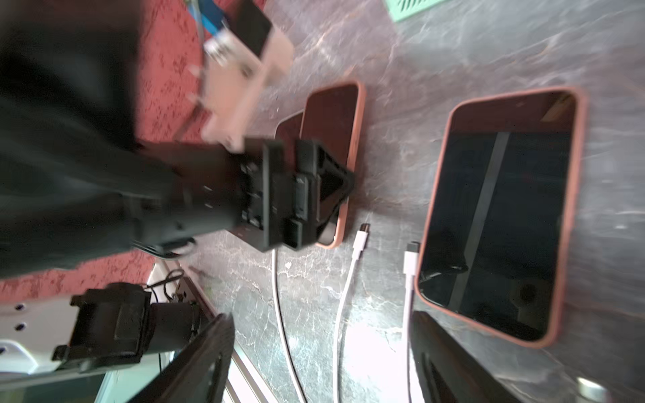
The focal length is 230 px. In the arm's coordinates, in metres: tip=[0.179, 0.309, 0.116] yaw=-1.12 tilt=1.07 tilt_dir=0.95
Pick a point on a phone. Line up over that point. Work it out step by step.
Phone: at (502, 202)
Where the gripper would land: (415, 318)
Gap right in the picture ~ 0.071 m
Gap up in the picture ~ 0.066 m
Picture right, in the arm's axes = (cos(yaw), sin(yaw)) = (cos(-1.12), sin(-1.12)) = (0.436, -0.900)
Picture up, in the arm's axes = (-sin(yaw), cos(yaw)) = (0.900, 0.436)
Move = gap right * picture right + gap up * picture up = 0.071 * (0.436, -0.900) + 0.066 * (0.900, 0.436) = (0.090, -0.035) m
Target = tip + move = (0.179, 0.309) + (0.090, -0.035) = (0.269, 0.274) m
Distance to move = sqrt(0.090**2 + (-0.035)**2) = 0.097 m
Lined up before the move (within 0.02 m)? 0.097 >= 0.02, so no
